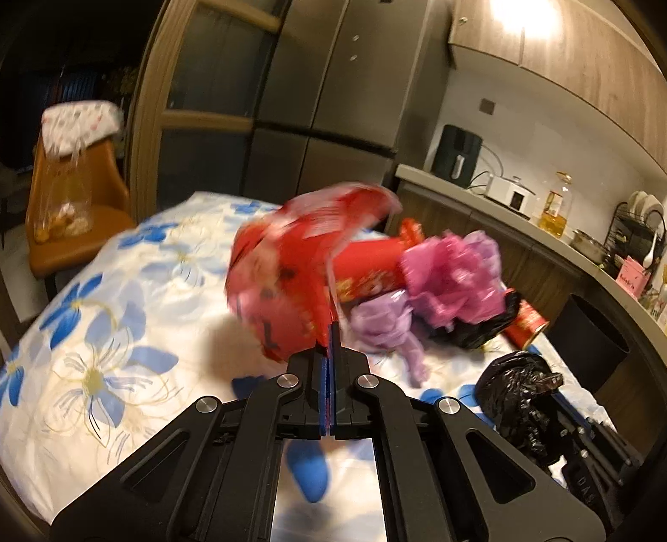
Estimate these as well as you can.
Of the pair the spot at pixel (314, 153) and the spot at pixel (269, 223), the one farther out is the spot at pixel (314, 153).
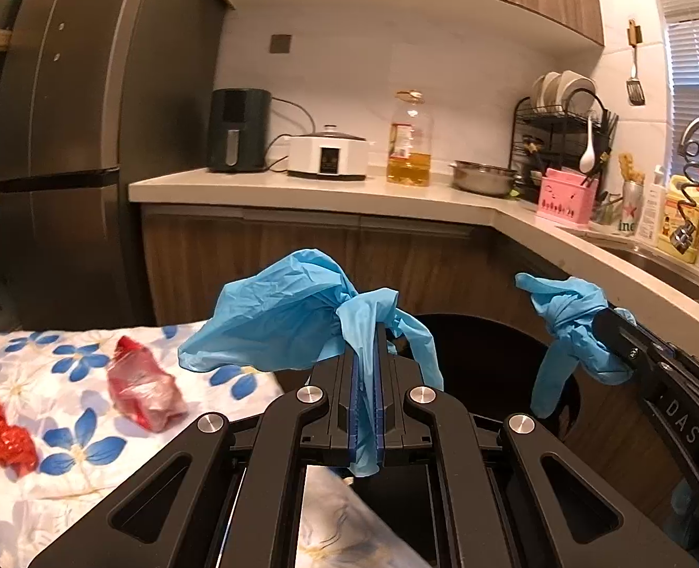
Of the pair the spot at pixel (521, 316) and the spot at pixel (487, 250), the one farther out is the spot at pixel (487, 250).
